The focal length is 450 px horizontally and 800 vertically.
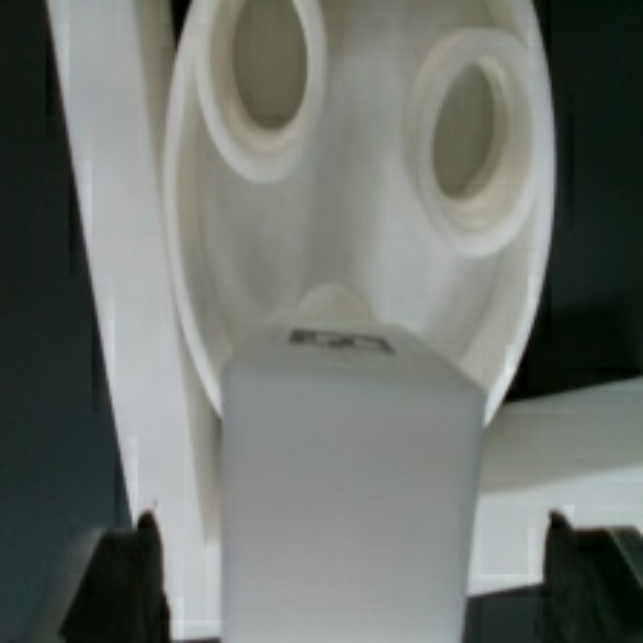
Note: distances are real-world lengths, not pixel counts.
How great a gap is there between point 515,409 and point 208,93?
0.387 feet

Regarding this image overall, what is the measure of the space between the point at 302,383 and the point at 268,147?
69mm

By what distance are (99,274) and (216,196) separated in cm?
3.4

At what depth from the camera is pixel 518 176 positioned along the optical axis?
0.120 metres

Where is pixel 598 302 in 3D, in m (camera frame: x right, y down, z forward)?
(0.093, -0.003, 0.156)

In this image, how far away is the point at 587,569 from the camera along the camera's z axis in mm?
72

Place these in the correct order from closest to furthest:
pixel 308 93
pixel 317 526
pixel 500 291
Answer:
1. pixel 317 526
2. pixel 308 93
3. pixel 500 291

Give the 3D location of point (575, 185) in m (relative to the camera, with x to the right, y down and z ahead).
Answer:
(0.081, -0.024, 0.148)

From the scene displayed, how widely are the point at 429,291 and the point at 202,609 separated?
9.0 cm

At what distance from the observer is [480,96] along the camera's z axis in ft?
0.439

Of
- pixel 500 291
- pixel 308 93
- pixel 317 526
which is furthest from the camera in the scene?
pixel 500 291

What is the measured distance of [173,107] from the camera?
11.1 centimetres

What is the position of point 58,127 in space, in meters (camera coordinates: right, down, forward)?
(-0.083, -0.033, 0.141)

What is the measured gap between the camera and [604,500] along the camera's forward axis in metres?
0.137

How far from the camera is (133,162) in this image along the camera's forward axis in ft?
0.370

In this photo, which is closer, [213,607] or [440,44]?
[440,44]

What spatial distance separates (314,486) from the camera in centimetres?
6.1

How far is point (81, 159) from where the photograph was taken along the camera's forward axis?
0.111 metres

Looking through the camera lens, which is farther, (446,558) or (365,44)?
(365,44)

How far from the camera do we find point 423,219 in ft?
0.457

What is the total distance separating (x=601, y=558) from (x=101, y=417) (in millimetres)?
150

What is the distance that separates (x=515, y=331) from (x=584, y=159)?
4.8cm

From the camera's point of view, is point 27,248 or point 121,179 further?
point 27,248
